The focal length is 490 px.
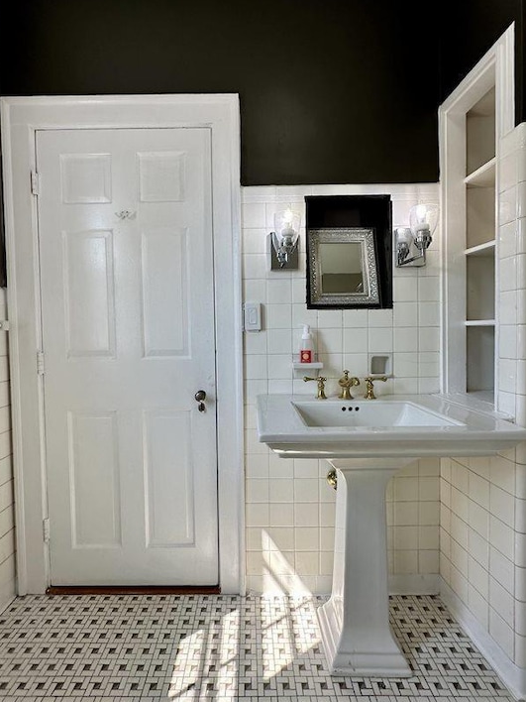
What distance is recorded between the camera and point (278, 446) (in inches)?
60.7

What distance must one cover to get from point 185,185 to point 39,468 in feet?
4.73

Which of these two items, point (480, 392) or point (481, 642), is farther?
point (480, 392)

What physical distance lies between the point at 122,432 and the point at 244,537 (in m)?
0.73

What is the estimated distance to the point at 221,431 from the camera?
2.19 meters

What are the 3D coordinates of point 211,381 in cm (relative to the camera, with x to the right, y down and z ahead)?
(-23, 14, 219)

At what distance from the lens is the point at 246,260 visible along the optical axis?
2149 millimetres

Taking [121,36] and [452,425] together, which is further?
[121,36]

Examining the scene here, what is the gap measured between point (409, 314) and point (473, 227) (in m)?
0.48

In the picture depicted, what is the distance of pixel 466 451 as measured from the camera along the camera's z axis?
156cm

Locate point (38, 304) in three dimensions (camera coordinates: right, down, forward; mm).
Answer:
(-1017, -209, 2154)

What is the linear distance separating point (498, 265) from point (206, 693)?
5.77 ft

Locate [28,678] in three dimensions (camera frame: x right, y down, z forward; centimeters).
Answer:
(-82, 114, 168)

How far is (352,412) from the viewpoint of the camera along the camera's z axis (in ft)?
6.72

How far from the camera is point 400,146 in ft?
7.13

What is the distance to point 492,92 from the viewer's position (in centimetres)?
204

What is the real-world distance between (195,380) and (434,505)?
123cm

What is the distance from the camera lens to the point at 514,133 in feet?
5.21

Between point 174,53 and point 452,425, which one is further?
point 174,53

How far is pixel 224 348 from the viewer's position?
2.17m

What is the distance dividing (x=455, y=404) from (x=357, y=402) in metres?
0.38
